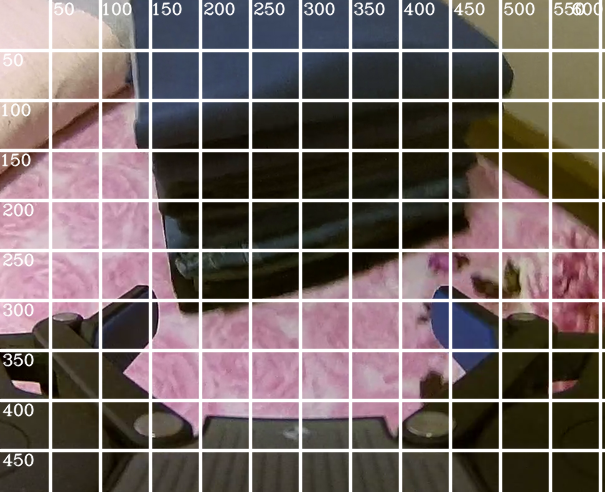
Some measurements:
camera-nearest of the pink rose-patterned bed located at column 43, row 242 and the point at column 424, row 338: The point at column 424, row 338.
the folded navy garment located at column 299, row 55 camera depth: 34.7 centimetres.
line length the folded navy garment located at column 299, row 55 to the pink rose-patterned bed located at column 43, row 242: 43.8 centimetres.
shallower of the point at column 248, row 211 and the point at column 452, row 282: The point at column 248, row 211.
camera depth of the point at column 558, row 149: 135.8 centimetres.
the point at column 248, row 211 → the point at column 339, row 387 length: 20.4 centimetres.
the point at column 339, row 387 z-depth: 46.1 centimetres.
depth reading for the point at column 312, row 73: 33.7 centimetres.
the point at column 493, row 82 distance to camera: 37.4 centimetres.
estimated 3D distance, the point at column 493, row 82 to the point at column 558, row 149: 121.0 centimetres.
